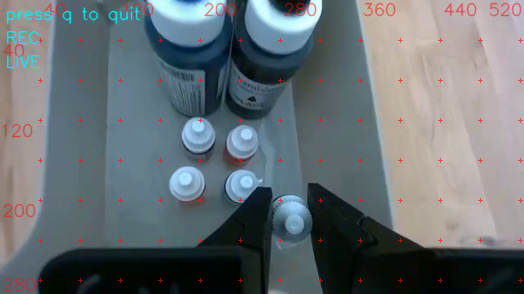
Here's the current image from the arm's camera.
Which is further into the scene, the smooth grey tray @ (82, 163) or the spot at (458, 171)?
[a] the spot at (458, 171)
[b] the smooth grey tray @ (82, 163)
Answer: [a]
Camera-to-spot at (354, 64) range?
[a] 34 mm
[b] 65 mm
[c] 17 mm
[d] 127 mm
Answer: [d]
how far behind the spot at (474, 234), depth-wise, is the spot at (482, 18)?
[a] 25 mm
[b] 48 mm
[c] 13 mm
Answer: [b]
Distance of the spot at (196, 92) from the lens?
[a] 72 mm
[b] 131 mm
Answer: [b]
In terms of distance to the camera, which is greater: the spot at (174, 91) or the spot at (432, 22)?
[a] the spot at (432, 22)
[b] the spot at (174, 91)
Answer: [a]
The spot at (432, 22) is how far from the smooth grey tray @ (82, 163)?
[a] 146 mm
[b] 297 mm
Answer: [b]
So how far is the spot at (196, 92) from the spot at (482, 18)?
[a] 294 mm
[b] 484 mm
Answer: [a]
